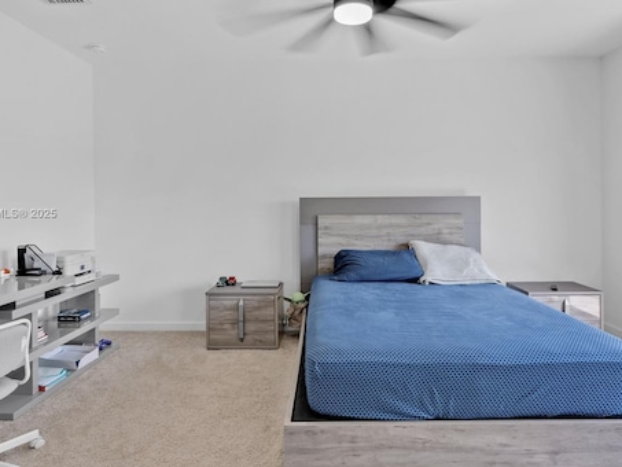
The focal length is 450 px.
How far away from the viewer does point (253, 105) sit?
4.27 meters

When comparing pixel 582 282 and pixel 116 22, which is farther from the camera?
pixel 582 282

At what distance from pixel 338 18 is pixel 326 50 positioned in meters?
1.88

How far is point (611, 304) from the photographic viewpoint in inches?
161

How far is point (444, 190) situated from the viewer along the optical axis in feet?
13.9

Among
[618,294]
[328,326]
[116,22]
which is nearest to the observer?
[328,326]

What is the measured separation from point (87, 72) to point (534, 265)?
15.2ft

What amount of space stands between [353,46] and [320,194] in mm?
1365

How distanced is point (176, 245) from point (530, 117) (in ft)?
11.8

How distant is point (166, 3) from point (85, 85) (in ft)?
5.64

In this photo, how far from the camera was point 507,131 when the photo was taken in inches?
164

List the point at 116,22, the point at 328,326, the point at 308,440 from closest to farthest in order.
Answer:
the point at 308,440 < the point at 328,326 < the point at 116,22

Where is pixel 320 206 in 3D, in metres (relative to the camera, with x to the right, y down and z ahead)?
(0.09, -0.26, 4.18)

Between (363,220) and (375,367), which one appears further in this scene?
(363,220)

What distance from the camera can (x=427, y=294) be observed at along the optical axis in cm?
313

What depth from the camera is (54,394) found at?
2983 millimetres

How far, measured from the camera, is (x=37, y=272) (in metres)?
3.25

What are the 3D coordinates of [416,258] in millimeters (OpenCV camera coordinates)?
(917, 215, 3854)

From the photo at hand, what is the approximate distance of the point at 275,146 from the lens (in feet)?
14.0

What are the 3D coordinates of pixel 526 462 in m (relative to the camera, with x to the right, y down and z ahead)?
(0.90, 0.95, 1.89)

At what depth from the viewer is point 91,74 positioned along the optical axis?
14.0 feet

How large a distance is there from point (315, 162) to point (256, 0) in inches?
70.4

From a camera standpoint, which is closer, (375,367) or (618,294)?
(375,367)
